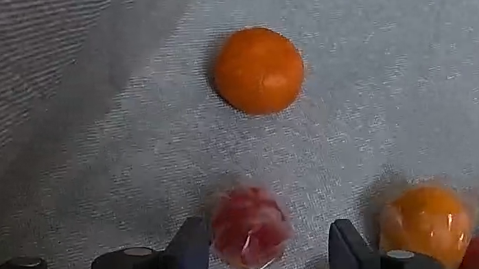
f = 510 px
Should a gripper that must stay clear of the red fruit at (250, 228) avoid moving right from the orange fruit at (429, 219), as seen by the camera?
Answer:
no
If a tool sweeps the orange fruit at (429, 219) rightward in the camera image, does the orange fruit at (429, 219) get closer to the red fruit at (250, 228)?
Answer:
no
